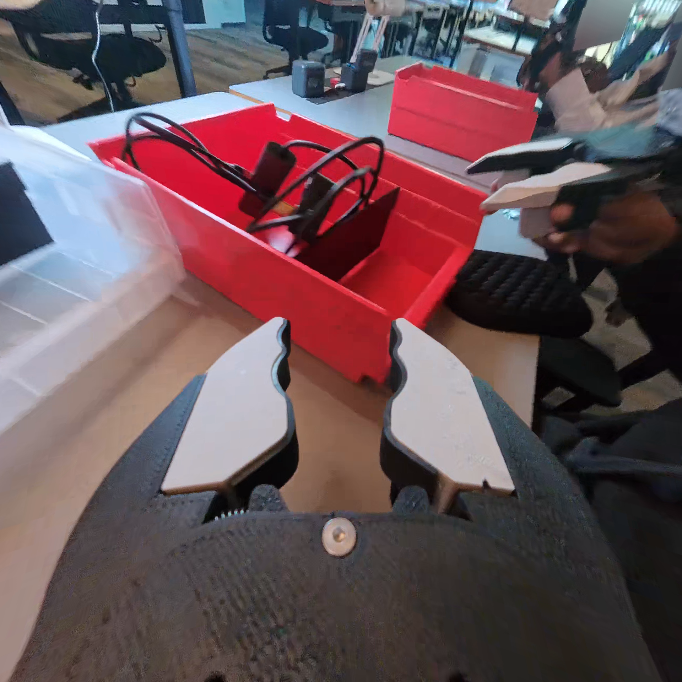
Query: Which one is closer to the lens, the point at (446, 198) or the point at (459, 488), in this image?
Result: The point at (459, 488) is closer.
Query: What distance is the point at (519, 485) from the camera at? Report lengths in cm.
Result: Looks like 6.2 cm.
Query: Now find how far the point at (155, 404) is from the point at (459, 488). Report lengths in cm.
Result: Just about 22.3 cm.
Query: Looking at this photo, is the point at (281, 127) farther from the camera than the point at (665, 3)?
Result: Nope
